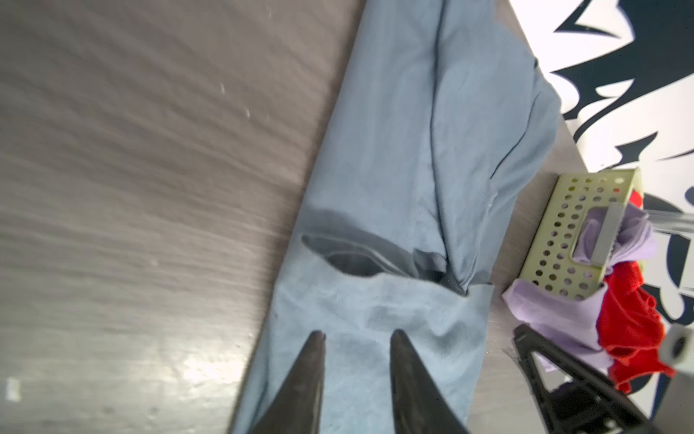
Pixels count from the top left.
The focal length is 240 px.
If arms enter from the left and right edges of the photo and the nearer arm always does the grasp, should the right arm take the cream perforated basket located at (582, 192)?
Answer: Yes.
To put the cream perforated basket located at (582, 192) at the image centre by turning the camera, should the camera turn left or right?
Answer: Right.
